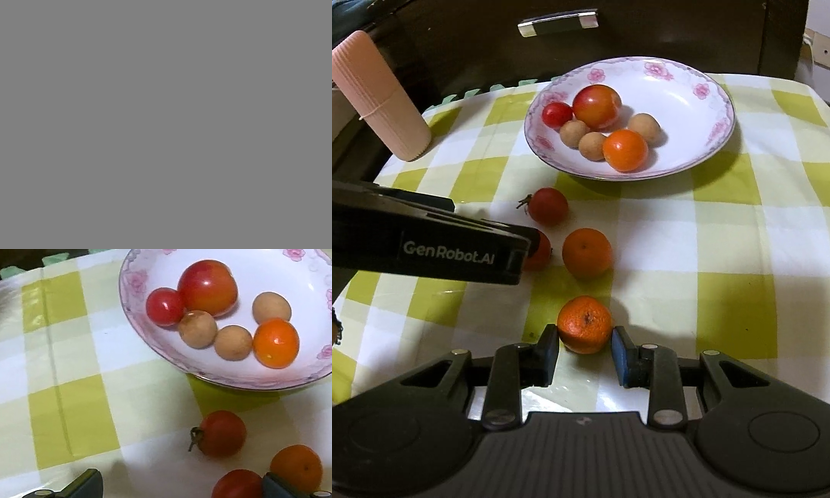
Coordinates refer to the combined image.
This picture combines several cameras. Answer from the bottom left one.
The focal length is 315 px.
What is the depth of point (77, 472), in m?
0.181
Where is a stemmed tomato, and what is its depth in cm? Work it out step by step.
Pixel: (222, 434)
Opposite edges: (190, 431), (246, 435)
Apparent size = √((246 - 190)² + (435 - 431)²) = 56 px
Real size ≈ 3.3 cm
Depth = focal length × real size / apparent size = 315 × 3.3 / 56 = 18.6 cm
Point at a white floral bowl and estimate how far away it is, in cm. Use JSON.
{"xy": [327, 263], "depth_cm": 23.1}
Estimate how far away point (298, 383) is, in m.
0.179
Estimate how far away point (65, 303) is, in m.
0.238
